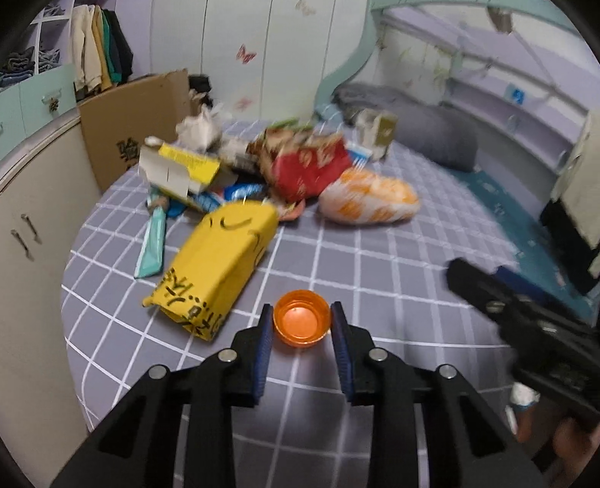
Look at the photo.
The cardboard box located at (134, 121) sits 644 mm from the camera.
With the yellow carton located at (218, 263) set to zero depth, the grey checked tablecloth located at (393, 263) sits at 71 mm.
Of the red bag located at (310, 169) and the orange snack bag located at (369, 200), the more distant from the viewpoint is the red bag.
The spot at pixel (183, 364) is at a depth of 114 mm.
The spot at pixel (179, 333) sits 128 mm from the camera.
The camera sees the yellow-white box located at (184, 167) at a depth of 177 mm.
